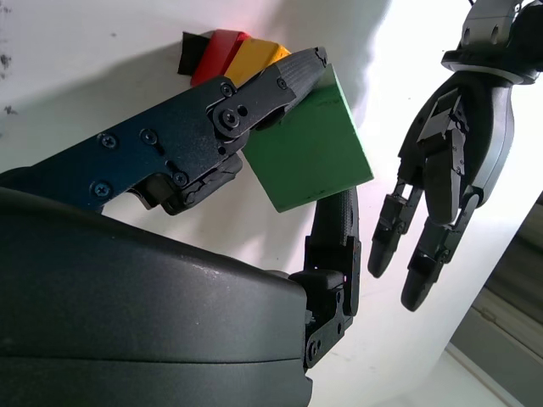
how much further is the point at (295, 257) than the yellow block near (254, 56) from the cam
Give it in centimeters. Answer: roughly 20.9 centimeters
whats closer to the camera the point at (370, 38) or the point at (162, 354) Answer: the point at (162, 354)
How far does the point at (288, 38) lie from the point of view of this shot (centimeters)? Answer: roughly 27.3 centimeters
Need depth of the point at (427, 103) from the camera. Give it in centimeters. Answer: roughly 28.7 centimeters
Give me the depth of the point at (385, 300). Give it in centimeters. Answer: roughly 53.8 centimeters
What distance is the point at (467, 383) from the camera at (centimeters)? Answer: roughly 83.4 centimeters
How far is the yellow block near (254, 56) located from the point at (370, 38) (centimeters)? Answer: roughly 17.5 centimeters
